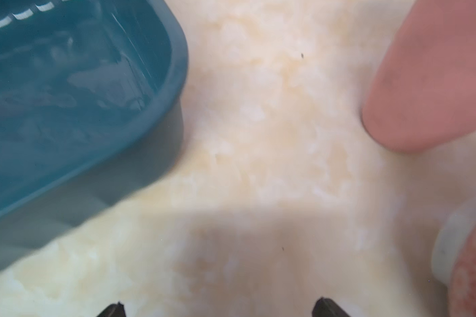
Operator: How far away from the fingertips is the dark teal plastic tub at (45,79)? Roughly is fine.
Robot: About 0.23 m from the dark teal plastic tub at (45,79).
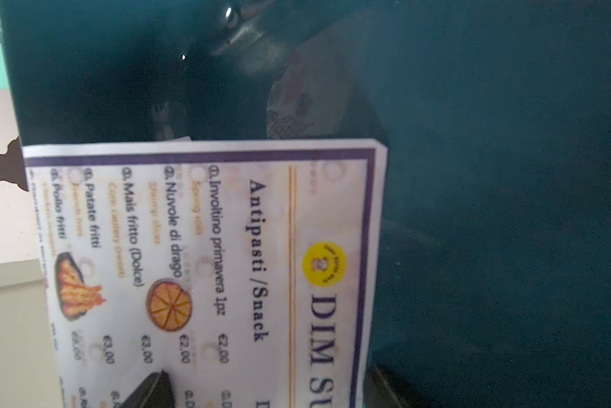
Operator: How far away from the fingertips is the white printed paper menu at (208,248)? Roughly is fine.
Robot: About 0.05 m from the white printed paper menu at (208,248).
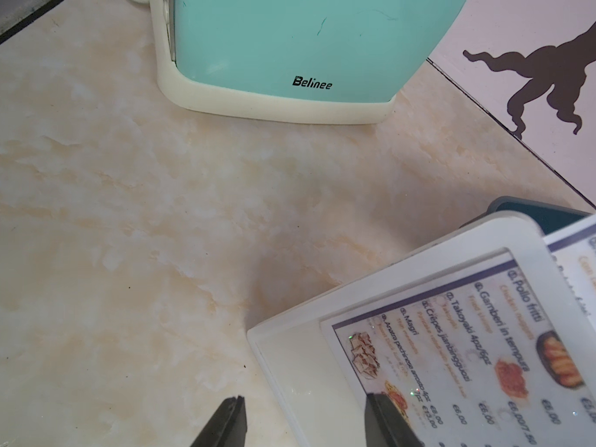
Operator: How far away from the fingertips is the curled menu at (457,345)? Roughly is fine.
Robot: About 0.08 m from the curled menu at (457,345).
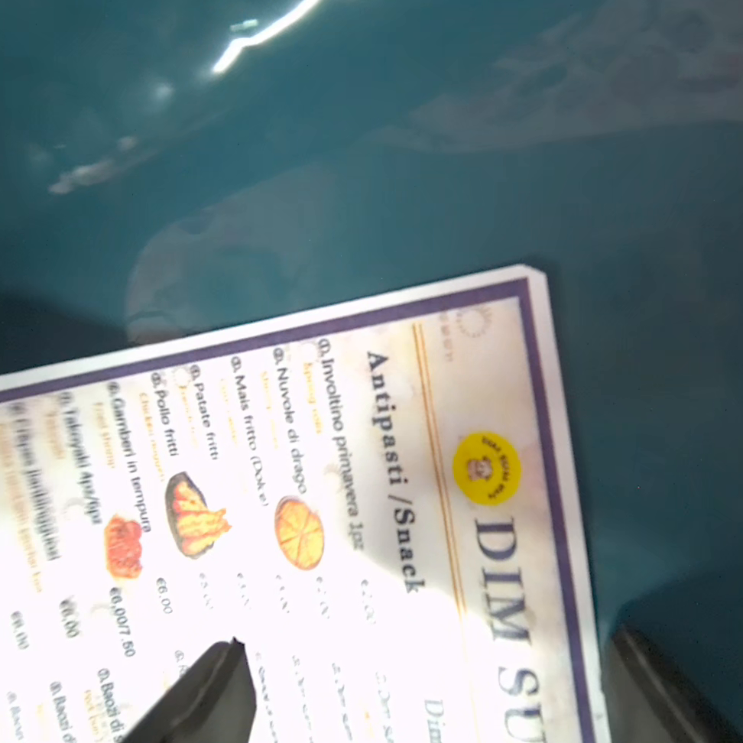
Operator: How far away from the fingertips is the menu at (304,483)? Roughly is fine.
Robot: About 0.04 m from the menu at (304,483).
